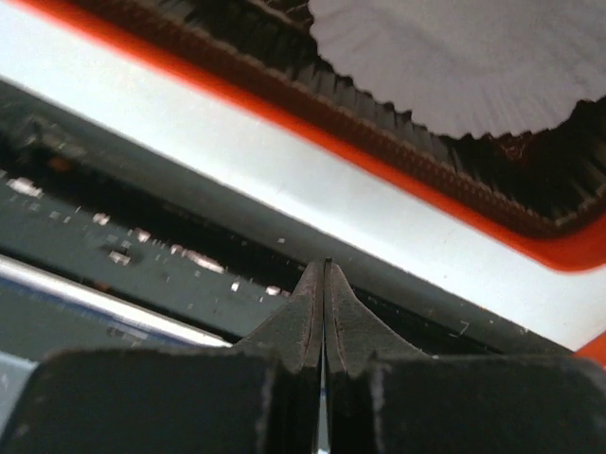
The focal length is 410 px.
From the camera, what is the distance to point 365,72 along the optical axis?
13.0 cm

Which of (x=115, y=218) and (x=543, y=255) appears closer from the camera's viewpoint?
(x=543, y=255)

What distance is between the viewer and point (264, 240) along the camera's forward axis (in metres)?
0.19

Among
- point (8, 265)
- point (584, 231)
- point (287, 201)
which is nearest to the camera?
point (584, 231)

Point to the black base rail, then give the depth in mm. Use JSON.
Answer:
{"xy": [113, 227], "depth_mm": 180}

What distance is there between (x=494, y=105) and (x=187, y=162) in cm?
11.3

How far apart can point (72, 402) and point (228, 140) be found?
0.13 metres

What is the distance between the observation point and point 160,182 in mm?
172

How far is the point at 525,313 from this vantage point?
198 millimetres

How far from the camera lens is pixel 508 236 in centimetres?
10.8

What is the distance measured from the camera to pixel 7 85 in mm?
153

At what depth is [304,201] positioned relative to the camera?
0.17m

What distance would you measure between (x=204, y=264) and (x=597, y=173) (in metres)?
0.15

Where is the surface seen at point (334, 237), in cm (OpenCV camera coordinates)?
(1.4, 0.5, 18.3)

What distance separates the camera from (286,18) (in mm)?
125

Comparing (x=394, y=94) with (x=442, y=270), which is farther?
(x=442, y=270)

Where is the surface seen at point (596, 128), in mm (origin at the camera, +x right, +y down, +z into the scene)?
(85, -29, 113)

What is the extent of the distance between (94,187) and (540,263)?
0.17 meters
